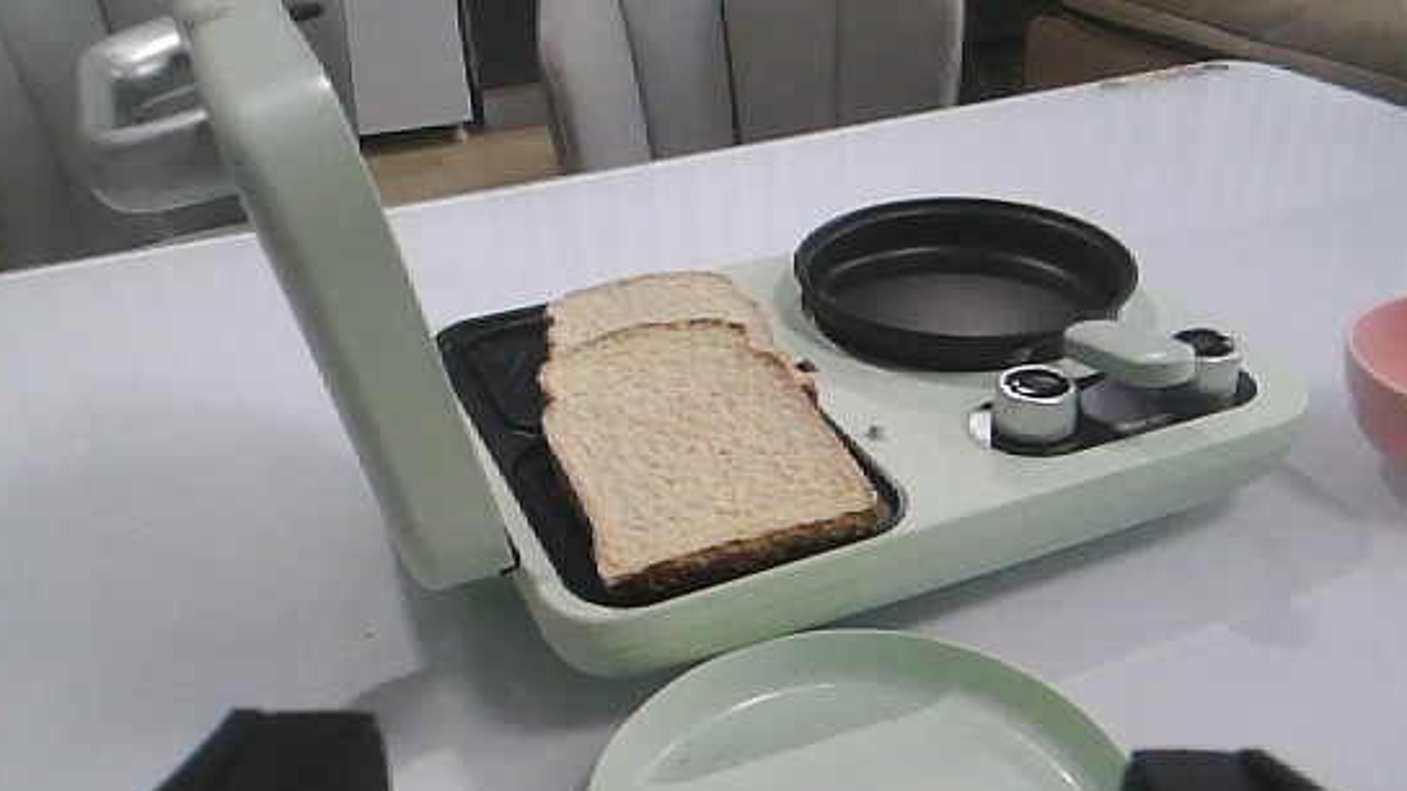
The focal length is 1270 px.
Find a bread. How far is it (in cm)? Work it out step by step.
Pixel: (709, 474)
Edge pixels: (570, 487), (817, 407)
Size in the image = √((817 − 570)² + (487 − 407)²) = 260 px
Actual size ≈ 10.3 cm
Distance = focal length × actual size / size in the image = 1270 × 10.3 / 260 = 50.3 cm
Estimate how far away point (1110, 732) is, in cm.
46.6
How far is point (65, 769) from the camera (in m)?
0.465
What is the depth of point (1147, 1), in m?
1.755
